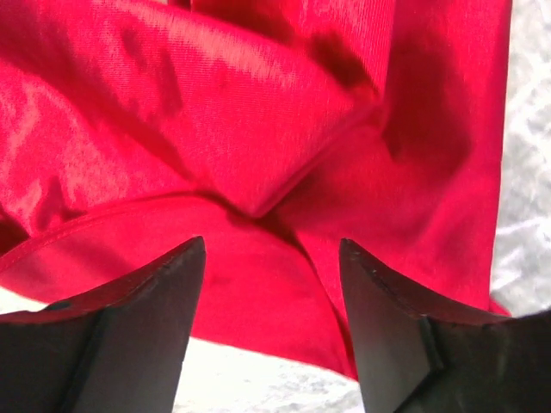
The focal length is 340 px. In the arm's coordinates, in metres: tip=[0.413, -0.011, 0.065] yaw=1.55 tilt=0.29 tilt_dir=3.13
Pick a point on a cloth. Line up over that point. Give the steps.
Cloth: pixel (389, 159)
Where the gripper would land: (272, 200)
Gap right in the image ≈ 0.062 m
Gap up in the image ≈ 0.018 m
Image right, in the arm's axes = (cos(yaw), sin(yaw)) = (cos(1.55), sin(1.55)) = (0.021, 1.000)
Image up, in the arm's axes = (-sin(yaw), cos(yaw)) = (-1.000, 0.021)
Move = gap right × image right + gap up × image up = 0.062 × (0.021, 1.000) + 0.018 × (-1.000, 0.021) = (-0.017, 0.062) m
Target = tip + move = (0.413, -0.011) + (-0.017, 0.062) = (0.396, 0.051) m
Distance to move = √((-0.017)² + 0.062²) = 0.064 m
Lined up before the move (within 0.02 m)? 0.064 ≥ 0.02, so no
